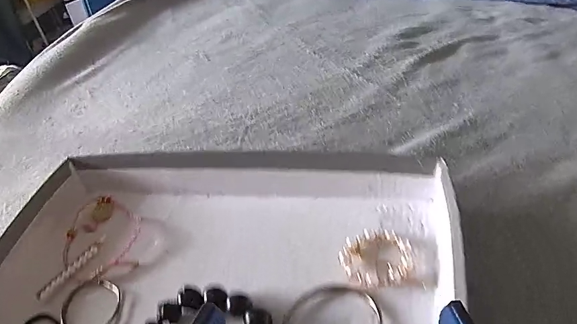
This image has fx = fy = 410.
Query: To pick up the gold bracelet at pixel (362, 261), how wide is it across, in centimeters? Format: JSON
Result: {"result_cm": 4.1}
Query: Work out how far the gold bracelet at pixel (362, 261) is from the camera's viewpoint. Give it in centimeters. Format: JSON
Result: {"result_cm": 22.7}
